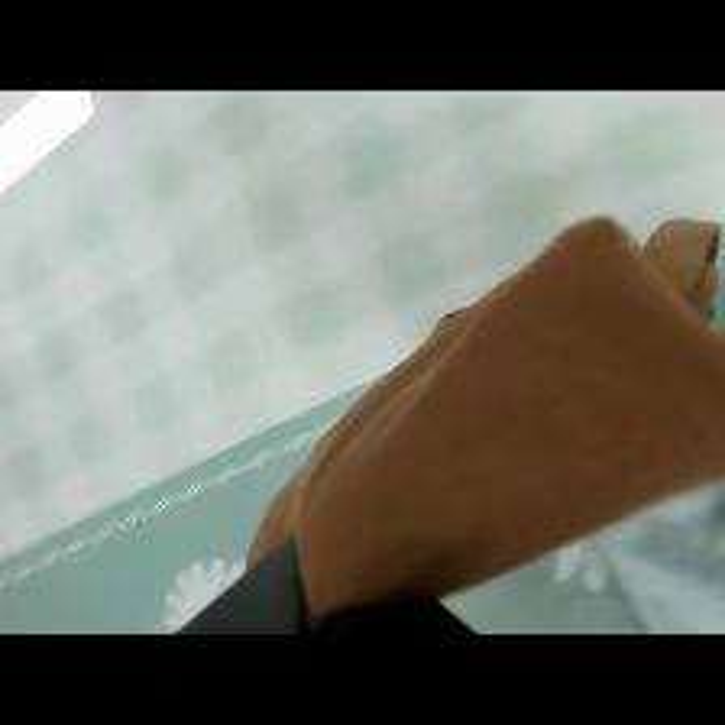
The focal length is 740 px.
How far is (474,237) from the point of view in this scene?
1.649ft

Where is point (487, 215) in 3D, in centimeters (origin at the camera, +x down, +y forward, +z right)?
(-12.6, 49.7, 11.5)

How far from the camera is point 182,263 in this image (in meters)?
0.602

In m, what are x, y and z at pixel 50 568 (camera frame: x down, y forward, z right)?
(0.156, 0.702, -0.250)

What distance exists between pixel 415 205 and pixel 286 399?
17.4cm

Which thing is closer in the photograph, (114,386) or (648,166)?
(648,166)

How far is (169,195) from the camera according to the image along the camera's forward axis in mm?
604

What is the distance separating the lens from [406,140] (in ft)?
1.702

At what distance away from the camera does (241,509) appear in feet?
1.986

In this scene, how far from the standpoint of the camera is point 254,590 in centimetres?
15.4

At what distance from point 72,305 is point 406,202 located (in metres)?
0.313

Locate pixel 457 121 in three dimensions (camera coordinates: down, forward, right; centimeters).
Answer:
(-19.0, 50.0, 9.6)

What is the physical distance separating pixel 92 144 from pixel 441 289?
330mm

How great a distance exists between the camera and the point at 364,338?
0.544 metres

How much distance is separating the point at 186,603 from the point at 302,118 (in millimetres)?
407

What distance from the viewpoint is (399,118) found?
1.704 ft

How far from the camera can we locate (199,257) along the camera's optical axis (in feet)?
1.950

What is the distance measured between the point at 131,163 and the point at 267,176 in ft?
0.426

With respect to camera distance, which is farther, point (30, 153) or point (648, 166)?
point (30, 153)

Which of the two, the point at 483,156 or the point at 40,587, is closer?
the point at 483,156

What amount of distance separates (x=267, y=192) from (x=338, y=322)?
0.114 metres
